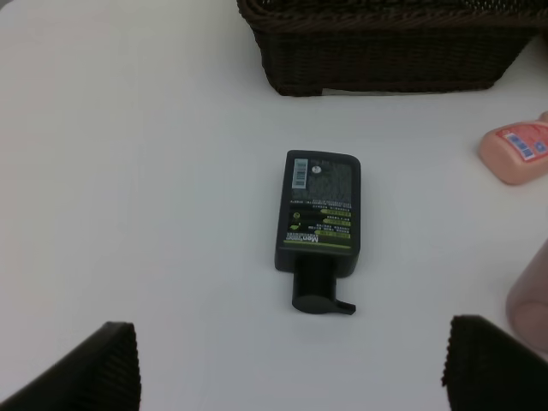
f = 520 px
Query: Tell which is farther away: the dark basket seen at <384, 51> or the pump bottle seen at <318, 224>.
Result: the dark basket
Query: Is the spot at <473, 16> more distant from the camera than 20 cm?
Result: yes
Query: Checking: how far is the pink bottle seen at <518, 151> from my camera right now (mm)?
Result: 445 mm
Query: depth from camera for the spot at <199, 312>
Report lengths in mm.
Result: 390 mm
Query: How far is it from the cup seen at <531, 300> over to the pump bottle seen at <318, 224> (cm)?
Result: 15.6 cm
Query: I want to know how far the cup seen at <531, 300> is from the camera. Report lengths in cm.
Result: 36.0 cm
